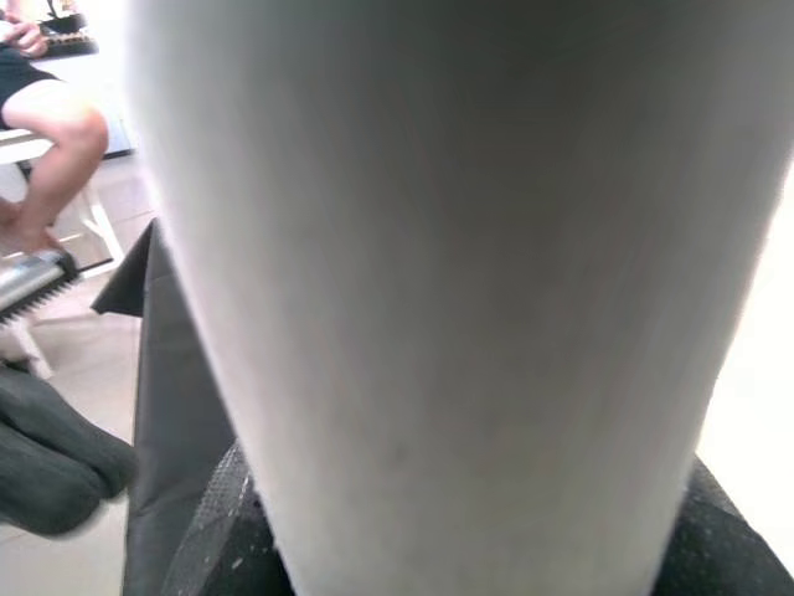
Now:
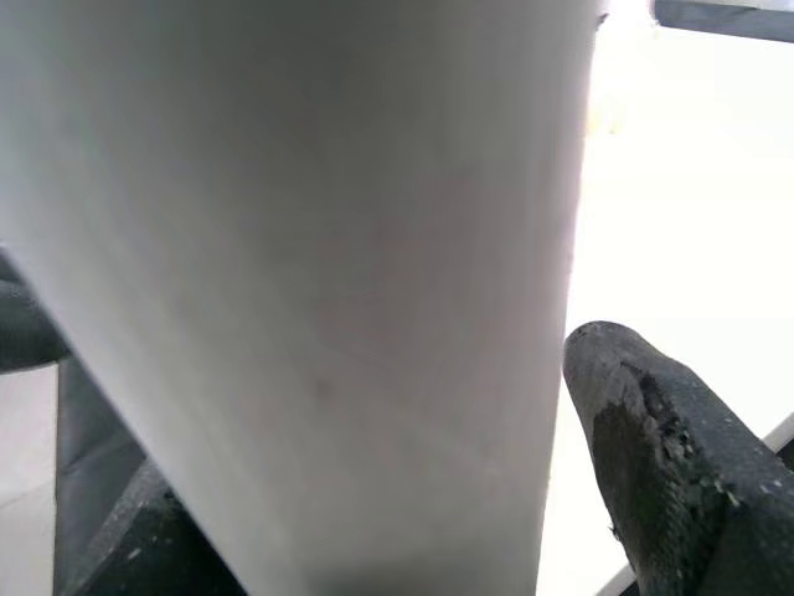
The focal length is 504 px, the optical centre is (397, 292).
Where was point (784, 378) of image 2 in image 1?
out of view
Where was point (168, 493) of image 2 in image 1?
on the gripper
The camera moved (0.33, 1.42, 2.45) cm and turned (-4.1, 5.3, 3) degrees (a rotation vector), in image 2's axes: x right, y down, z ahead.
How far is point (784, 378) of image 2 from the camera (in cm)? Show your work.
In image 1: out of view, so can't triangulate
Depth by eye ~ 22.1 cm
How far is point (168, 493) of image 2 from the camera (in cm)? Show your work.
In image 1: it moves with the camera, so can't triangulate
Depth by eye ~ 6.2 cm
